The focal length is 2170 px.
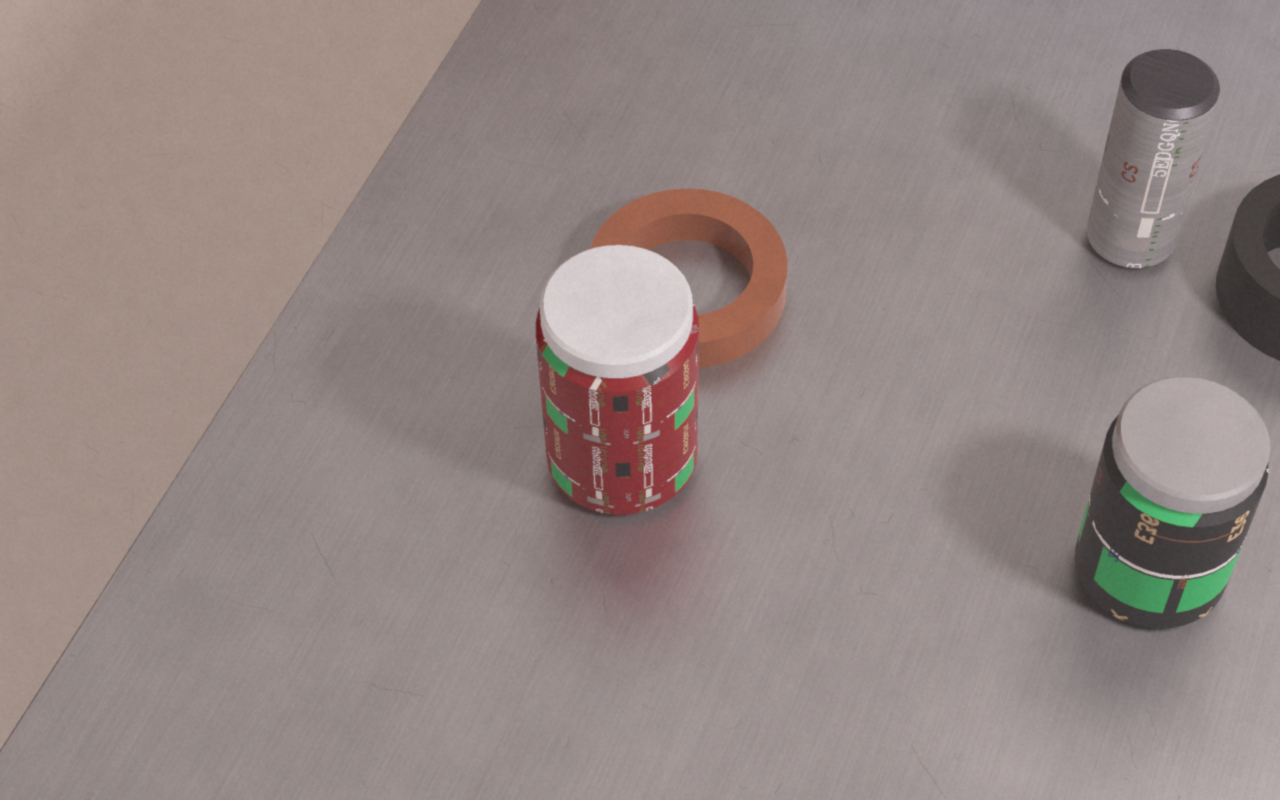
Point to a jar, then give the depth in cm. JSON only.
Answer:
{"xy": [1172, 501], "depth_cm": 103.8}

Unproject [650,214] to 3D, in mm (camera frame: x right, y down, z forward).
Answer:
(6, -109, 1271)

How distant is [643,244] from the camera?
127.8 centimetres

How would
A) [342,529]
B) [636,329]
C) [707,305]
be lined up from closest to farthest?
1. [636,329]
2. [342,529]
3. [707,305]

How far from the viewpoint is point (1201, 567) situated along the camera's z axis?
1.077 m

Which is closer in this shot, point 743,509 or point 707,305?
point 743,509

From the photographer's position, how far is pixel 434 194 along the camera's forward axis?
1.315 meters

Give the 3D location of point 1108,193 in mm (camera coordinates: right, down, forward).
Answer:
(267, -117, 1235)

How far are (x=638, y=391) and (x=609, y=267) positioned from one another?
0.221 feet

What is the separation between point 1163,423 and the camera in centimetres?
105.6

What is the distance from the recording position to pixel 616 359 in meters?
1.066

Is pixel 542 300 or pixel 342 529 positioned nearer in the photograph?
pixel 542 300

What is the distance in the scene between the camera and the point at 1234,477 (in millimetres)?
1037

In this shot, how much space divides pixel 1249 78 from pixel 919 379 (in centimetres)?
32.3

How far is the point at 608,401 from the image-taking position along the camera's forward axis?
1086 millimetres

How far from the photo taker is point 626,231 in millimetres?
1264

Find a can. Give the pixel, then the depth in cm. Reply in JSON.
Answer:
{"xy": [1151, 157], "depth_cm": 119.2}

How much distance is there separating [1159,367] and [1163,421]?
0.589 ft

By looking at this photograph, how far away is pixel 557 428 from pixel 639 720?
157mm
